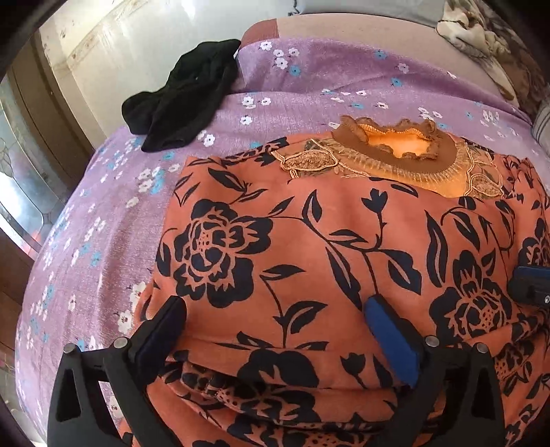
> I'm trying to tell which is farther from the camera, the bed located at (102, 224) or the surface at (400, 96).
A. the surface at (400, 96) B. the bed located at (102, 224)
A
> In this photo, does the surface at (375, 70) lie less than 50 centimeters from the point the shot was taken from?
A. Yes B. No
A
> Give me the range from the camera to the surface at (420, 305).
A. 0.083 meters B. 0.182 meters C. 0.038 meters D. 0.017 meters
A
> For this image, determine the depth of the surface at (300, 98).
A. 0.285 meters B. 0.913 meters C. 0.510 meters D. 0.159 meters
A
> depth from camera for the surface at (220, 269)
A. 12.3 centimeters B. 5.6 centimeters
A
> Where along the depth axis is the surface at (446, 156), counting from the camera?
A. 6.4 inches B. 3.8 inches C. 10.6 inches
A
